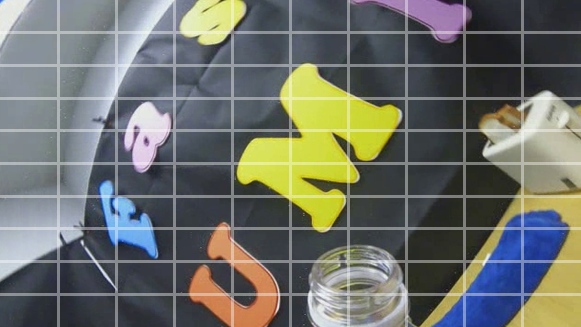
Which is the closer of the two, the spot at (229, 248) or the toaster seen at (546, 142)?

the toaster seen at (546, 142)

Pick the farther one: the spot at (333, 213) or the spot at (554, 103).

the spot at (333, 213)

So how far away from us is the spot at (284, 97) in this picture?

666 mm

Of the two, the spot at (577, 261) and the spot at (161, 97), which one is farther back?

the spot at (161, 97)

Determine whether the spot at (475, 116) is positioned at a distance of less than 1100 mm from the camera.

yep

